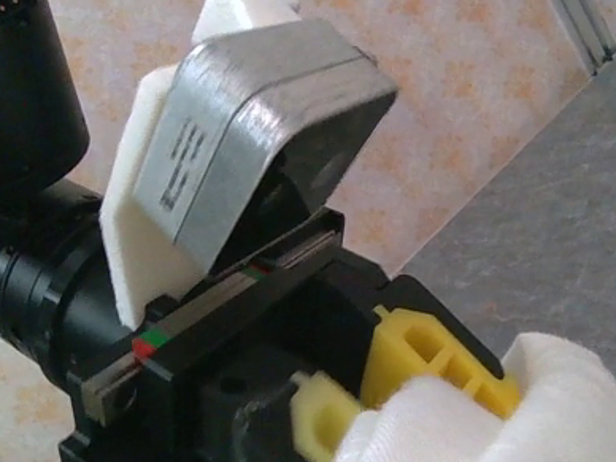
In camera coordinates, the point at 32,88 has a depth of 6 in.
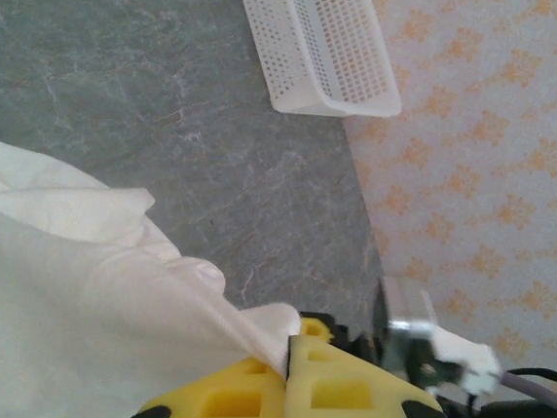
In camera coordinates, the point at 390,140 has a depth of 28 in.
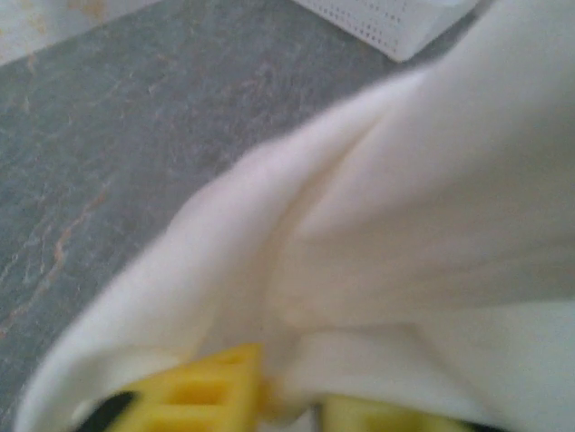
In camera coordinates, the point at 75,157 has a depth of 14 in.
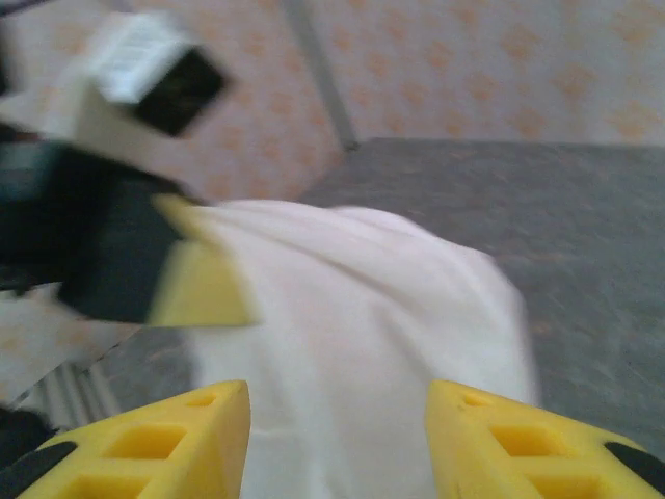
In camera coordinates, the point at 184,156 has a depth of 30 in.
